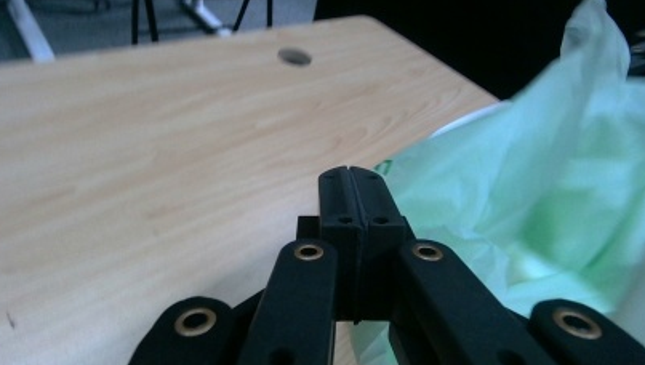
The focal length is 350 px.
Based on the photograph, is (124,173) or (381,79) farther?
(381,79)

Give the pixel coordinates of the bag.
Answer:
[535,178]

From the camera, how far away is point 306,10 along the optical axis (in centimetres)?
217.4

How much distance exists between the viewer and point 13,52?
130.9cm

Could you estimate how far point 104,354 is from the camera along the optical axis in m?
0.202

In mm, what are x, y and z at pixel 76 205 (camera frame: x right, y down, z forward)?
(-190, 18, 262)

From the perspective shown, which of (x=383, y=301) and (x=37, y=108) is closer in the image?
(x=383, y=301)

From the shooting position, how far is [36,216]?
0.248 metres

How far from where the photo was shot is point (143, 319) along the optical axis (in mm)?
220

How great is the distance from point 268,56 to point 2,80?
291 millimetres

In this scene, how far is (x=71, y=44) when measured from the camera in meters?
1.423

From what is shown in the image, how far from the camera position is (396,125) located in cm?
43.8

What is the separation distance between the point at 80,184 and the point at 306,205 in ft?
0.610

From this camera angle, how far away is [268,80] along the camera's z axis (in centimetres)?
44.1

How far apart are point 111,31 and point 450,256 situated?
1918 millimetres

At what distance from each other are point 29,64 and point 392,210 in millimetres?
445

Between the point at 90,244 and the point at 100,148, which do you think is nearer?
the point at 90,244

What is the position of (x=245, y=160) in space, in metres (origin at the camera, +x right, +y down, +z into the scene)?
(-0.075, -0.021, 0.336)
